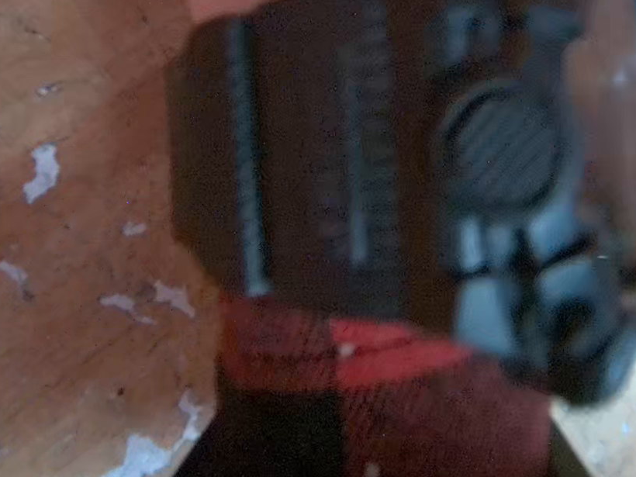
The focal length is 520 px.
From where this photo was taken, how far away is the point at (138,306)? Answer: 12.0 centimeters.
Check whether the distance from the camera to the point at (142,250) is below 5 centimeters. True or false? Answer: False.
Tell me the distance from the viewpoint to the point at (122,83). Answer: 10.8 centimeters.
